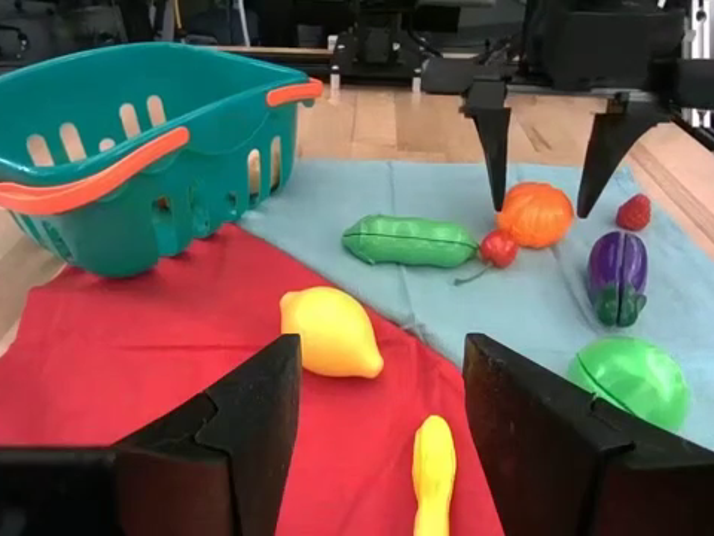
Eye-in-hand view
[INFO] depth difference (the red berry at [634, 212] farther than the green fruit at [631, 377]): 16.0 centimetres
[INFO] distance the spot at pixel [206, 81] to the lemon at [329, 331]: 28.8 centimetres
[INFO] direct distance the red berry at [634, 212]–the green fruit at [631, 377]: 20.5 centimetres
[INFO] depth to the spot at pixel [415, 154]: 47.3 centimetres
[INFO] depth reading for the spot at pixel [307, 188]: 40.3 centimetres
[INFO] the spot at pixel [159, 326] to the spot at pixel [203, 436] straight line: 22.5 centimetres
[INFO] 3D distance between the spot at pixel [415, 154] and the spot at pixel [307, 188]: 12.9 centimetres
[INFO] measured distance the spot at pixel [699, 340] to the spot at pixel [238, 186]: 30.1 centimetres
